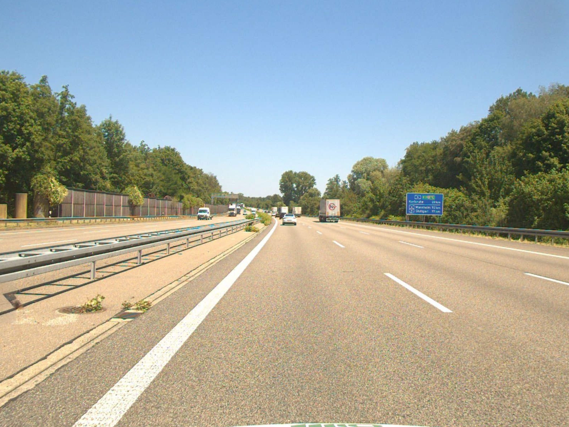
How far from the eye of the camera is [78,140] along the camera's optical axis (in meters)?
71.7

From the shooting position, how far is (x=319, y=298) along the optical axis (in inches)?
412

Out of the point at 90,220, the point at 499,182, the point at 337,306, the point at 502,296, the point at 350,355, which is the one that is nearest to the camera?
the point at 350,355

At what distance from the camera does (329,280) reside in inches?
526

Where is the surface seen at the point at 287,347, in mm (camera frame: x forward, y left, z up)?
(6585, -30, -1457)

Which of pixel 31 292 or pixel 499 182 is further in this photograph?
pixel 499 182

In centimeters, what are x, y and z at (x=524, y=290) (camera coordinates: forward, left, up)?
(1148, -485, -148)

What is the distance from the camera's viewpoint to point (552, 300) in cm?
1008

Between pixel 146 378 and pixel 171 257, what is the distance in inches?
562

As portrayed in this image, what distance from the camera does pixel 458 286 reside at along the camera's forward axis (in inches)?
481

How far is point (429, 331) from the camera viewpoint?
749 cm

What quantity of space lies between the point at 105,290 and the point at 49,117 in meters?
55.5

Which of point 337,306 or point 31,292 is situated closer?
point 337,306

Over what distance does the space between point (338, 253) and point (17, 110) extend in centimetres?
4332

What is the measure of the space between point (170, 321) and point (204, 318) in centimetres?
51

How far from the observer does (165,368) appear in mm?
5742

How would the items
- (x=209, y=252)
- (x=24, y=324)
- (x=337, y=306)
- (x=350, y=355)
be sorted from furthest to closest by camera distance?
(x=209, y=252) > (x=337, y=306) > (x=24, y=324) > (x=350, y=355)

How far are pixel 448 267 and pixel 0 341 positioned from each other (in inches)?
484

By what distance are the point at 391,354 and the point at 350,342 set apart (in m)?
0.77

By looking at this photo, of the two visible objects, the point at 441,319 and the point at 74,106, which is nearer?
the point at 441,319

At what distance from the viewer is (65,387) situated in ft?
16.8

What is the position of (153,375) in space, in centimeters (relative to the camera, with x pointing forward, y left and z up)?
(552, 124, -145)

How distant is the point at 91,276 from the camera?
1356 centimetres
